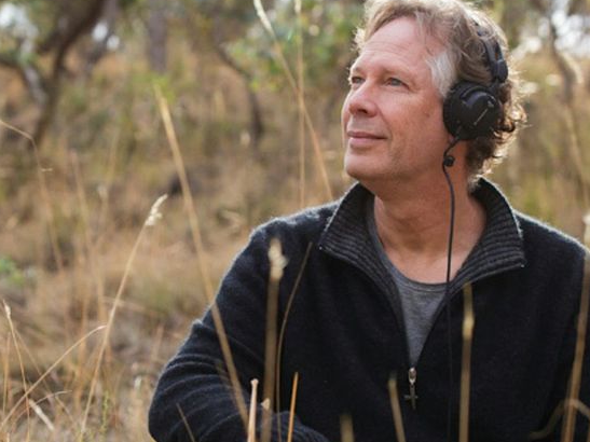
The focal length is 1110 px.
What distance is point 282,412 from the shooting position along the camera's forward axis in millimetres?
2081

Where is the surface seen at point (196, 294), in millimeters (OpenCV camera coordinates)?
(-421, 317, 4752)

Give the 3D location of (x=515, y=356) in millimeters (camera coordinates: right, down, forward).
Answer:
(418, 260, 2179)

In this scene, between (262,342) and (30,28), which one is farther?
(30,28)

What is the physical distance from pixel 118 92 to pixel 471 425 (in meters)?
7.16

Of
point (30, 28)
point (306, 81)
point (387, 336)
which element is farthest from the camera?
point (30, 28)

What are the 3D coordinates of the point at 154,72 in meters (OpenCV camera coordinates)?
(-1.19, -1.25, 9.38)

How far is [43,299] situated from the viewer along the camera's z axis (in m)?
4.69

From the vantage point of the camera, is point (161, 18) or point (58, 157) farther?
point (161, 18)

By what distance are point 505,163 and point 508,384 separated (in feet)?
13.9

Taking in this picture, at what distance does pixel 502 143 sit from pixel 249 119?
23.5 feet

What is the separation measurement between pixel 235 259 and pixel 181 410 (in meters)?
0.38

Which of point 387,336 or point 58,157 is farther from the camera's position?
point 58,157

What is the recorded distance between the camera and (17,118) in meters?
9.26

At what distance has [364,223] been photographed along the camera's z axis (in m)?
2.29

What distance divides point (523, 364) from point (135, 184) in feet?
17.8

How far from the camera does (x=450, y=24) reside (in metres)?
2.27

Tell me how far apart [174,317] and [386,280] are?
8.60 feet

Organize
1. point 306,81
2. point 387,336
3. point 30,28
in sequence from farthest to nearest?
point 30,28 → point 306,81 → point 387,336

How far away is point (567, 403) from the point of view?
85.2 inches

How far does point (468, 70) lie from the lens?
2279 mm

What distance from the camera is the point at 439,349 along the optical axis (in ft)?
7.11

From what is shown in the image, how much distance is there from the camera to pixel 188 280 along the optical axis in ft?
16.0
